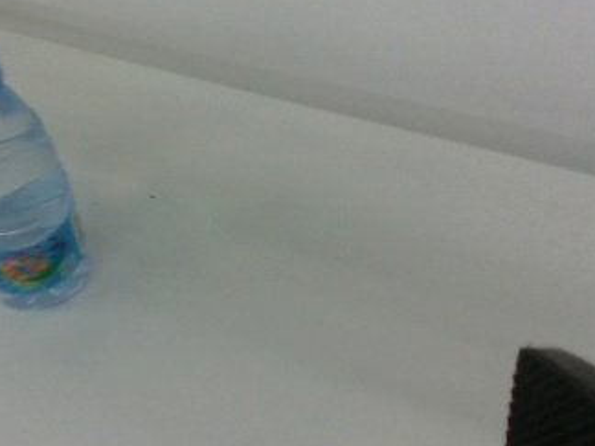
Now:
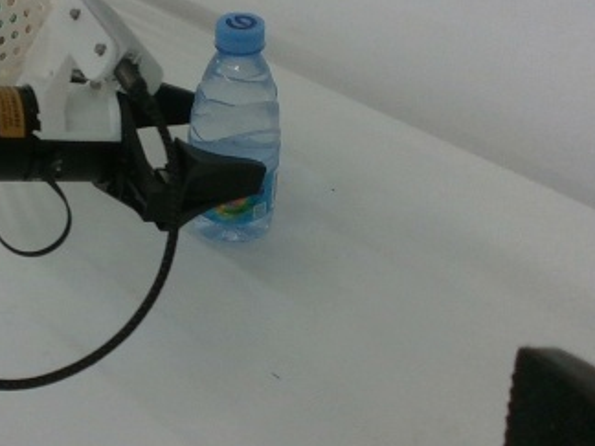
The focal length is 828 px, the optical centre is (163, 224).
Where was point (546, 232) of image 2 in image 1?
[393, 188]
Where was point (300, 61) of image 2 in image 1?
[86, 29]
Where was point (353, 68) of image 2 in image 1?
[146, 28]
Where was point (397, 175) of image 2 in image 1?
[220, 158]
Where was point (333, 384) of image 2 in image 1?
out of view
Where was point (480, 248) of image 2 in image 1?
[328, 230]
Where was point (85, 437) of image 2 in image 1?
out of view
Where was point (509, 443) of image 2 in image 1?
on the gripper
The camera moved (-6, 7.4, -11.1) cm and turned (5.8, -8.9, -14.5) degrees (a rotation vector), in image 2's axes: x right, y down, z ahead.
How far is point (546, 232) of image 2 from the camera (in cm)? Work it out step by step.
In image 1: (393, 188)
Lens distortion: small
Corrected for the turn = (393, 188) rotated by (-5.8, 8.9, 14.5) degrees = (530, 351)
Shift in y = 351 − 232 = 119 px
Pixels from centre = 351 − 224 = 127 px
Depth = (focal length × move down − pixels from centre × move ahead) ÷ shift = (828 × 7.4 − 127 × (-11.1)) ÷ 119 = (6127.2 − (-1409.7)) ÷ 119 = 7536.9 ÷ 119 = 63.3 cm
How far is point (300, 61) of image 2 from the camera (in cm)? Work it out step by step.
In image 1: (86, 29)
Lens distortion: small
Corrected for the turn = (86, 29) rotated by (-5.8, 8.9, 14.5) degrees = (254, 118)
Shift in y = 118 − 61 = 57 px
Pixels from centre = 118 − 224 = -106 px
Depth = (focal length × move down − pixels from centre × move ahead) ÷ shift = (828 × 7.4 − (-106) × (-11.1)) ÷ 57 = (6127.2 − 1176.6) ÷ 57 = 4950.6 ÷ 57 = 86.9 cm
